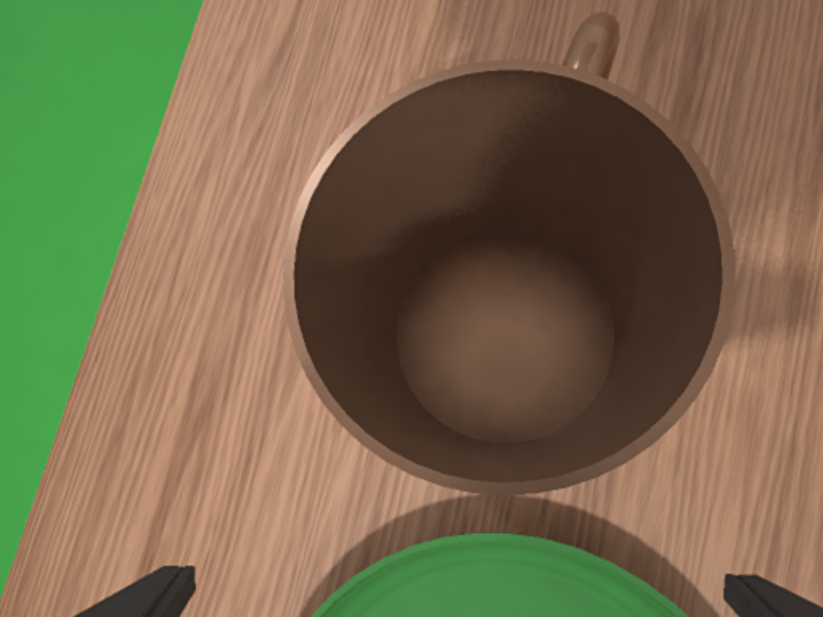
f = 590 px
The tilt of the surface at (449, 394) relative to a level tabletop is 0 degrees.
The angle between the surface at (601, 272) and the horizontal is 88 degrees.
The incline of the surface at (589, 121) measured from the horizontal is 89 degrees.
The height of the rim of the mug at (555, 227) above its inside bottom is 10.5 cm.
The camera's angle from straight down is 14 degrees.
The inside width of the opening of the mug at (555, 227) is 8.4 cm.
